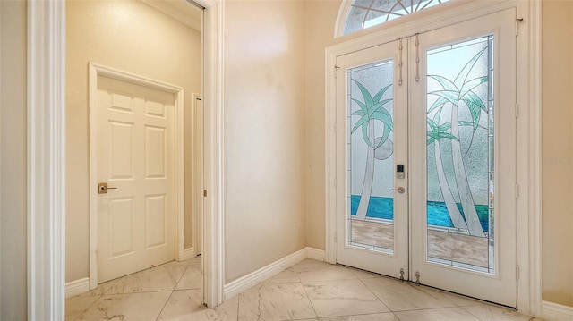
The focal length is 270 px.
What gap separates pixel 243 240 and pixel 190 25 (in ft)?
8.89

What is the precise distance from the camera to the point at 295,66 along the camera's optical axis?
10.2 feet

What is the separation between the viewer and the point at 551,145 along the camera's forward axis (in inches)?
76.0

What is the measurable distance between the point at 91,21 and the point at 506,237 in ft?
13.2

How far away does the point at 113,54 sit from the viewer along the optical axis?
2.62m

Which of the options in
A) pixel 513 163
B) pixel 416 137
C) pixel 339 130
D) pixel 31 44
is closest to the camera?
pixel 31 44

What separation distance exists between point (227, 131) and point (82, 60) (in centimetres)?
149

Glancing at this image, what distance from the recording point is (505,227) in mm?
2104

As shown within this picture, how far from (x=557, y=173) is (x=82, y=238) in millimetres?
3884

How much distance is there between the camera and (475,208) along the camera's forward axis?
7.36 feet

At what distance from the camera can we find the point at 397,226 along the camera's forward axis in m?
2.60

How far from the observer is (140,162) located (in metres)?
2.92

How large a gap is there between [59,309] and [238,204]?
134 centimetres

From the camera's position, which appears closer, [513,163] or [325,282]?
[513,163]

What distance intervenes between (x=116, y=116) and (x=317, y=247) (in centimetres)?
263

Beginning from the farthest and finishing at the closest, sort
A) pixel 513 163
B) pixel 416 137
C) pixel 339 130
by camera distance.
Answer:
pixel 339 130, pixel 416 137, pixel 513 163

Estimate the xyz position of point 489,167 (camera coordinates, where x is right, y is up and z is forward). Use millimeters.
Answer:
(1659, -59, 2178)

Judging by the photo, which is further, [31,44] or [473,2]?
[473,2]

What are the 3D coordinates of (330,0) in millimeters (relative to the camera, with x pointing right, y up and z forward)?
(510, 1845, 3064)

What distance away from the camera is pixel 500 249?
212 centimetres

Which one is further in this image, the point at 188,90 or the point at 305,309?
the point at 188,90

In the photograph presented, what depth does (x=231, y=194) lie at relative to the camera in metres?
2.33

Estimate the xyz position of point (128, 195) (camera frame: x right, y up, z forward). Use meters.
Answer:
(-1.68, -0.37, 2.83)
